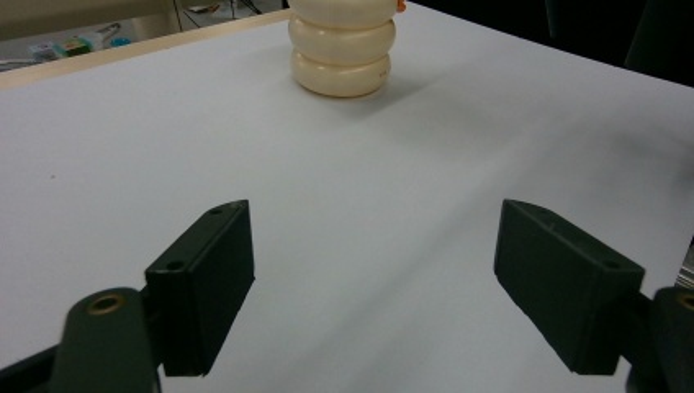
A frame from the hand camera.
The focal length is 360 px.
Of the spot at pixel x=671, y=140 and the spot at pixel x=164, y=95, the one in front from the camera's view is the spot at pixel x=671, y=140.
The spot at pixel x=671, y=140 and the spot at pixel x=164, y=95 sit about 48.4 cm from each other.
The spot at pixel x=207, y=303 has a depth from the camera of 7.6 cm.
